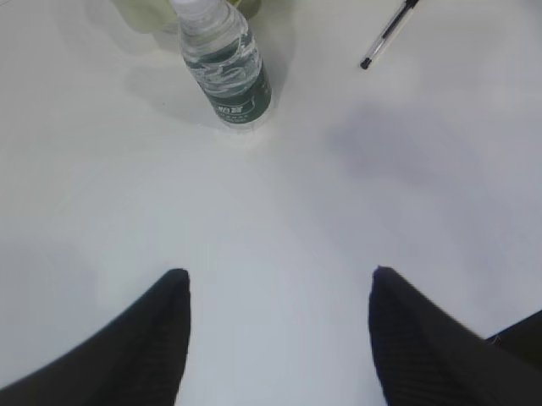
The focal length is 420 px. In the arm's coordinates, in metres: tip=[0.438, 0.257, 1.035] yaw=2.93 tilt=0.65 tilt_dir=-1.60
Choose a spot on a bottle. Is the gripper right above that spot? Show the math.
Bottle: pixel (225, 63)
Where the gripper would land: (315, 302)
Error right in the image: about -0.058 m
Error up in the image: about 0.171 m
Image right, in the arm's axes = (cos(yaw), sin(yaw)) = (cos(2.93), sin(2.93)) = (-0.978, 0.210)
Image up, in the arm's axes = (-sin(yaw), cos(yaw)) = (-0.210, -0.978)
Move = error right * image right + error up * image up = -0.058 * (-0.978, 0.210) + 0.171 * (-0.210, -0.978) = (0.021, -0.179) m
Target = tip + move = (0.438, 0.257) + (0.021, -0.179) = (0.459, 0.078) m
Distance to move = sqrt(0.021^2 + (-0.179)^2) = 0.180 m
Lined up (within 0.02 m)? 0.180 >= 0.02, so no
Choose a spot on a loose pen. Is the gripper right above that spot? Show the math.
Loose pen: pixel (387, 33)
Where the gripper would land: (315, 302)
Error right in the image: about 0.079 m
Error up in the image: about 0.267 m
Image right, in the arm's axes = (cos(yaw), sin(yaw)) = (cos(2.93), sin(2.93)) = (-0.978, 0.210)
Image up, in the arm's axes = (-sin(yaw), cos(yaw)) = (-0.210, -0.978)
Move = error right * image right + error up * image up = 0.079 * (-0.978, 0.210) + 0.267 * (-0.210, -0.978) = (-0.133, -0.245) m
Target = tip + move = (0.438, 0.257) + (-0.133, -0.245) = (0.305, 0.012) m
Distance to move = sqrt((-0.133)^2 + (-0.245)^2) = 0.279 m
Lined up (within 0.02 m)? 0.279 >= 0.02, so no
